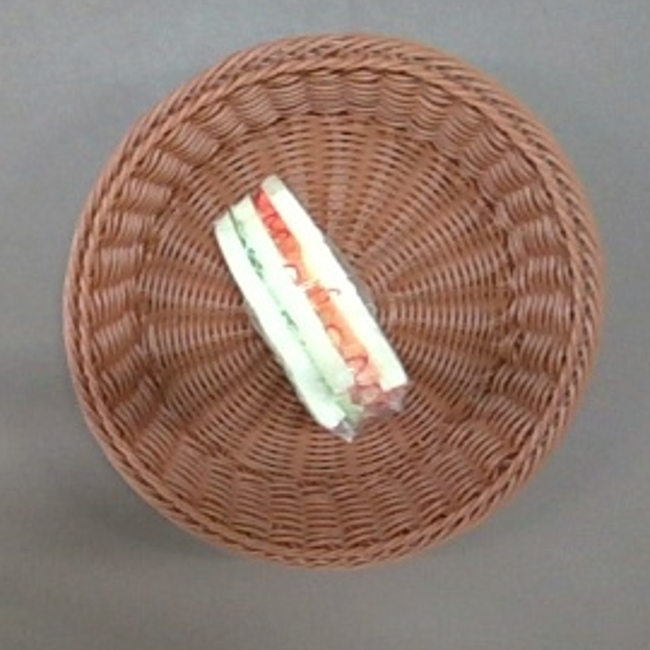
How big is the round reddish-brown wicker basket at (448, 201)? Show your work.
True size: about 28.9 cm
Edges: (66, 300), (600, 300)
Size in pixels = 600 - 66 = 534 px
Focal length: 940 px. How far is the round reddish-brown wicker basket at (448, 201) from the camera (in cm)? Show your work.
Depth = focal length * true size / size in pixels = 940 * 28.9 / 534 = 50.9 cm
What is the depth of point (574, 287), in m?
0.498
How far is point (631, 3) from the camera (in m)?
0.509
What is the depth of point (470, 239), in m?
0.535
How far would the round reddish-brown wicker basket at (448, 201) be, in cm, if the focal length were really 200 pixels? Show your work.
Depth = focal length * true size / size in pixels = 200 * 28.9 / 534 = 10.8 cm
